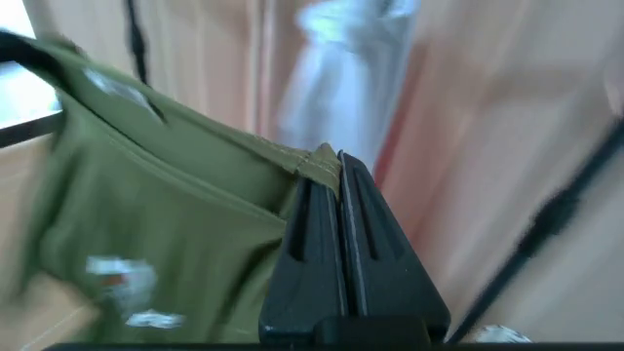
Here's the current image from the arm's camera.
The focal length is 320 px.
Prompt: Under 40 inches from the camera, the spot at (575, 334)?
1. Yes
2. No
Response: 1.

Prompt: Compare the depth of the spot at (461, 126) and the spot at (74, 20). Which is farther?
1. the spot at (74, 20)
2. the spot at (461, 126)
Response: 1.

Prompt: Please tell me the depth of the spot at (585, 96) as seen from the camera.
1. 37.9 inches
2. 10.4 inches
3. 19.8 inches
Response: 3.

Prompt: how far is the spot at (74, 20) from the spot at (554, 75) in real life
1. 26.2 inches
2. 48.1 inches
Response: 2.

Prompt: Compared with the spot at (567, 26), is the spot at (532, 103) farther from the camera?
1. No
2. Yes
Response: 2.

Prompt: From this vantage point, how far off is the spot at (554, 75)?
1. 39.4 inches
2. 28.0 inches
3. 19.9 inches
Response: 3.

